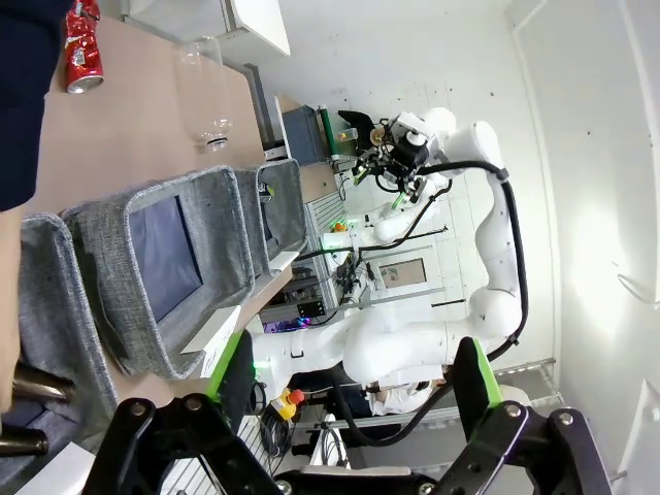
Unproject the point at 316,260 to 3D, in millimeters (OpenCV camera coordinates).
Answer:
(-70, 38, 1940)

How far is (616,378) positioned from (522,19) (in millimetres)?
2683

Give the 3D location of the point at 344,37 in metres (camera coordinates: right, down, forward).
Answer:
(0.128, -1.798, 2.768)

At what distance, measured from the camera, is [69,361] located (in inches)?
12.19

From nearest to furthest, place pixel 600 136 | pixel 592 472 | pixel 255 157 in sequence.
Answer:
pixel 592 472 < pixel 255 157 < pixel 600 136

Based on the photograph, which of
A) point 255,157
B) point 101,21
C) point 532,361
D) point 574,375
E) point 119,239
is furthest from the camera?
point 532,361

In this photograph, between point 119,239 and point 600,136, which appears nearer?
point 119,239

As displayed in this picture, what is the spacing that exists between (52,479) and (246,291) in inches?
17.44

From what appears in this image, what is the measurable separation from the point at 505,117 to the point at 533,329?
181.0 centimetres

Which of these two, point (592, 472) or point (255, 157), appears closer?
point (592, 472)

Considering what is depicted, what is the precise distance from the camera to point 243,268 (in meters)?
0.632

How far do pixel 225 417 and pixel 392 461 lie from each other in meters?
2.957

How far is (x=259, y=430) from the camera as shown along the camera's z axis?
0.949 m

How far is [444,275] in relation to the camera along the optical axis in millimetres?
2927

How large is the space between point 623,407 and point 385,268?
2.036 m

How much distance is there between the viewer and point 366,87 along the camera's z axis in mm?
2860

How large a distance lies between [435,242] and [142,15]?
2.677m

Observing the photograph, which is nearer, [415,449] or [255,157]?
[255,157]

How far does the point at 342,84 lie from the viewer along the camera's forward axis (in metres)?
2.907

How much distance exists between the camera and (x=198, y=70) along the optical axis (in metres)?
0.723

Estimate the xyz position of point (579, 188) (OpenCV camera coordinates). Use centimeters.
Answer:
(169.9, -44.2, 212.8)

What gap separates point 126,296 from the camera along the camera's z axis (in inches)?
13.80

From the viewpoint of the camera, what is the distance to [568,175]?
2.243 m
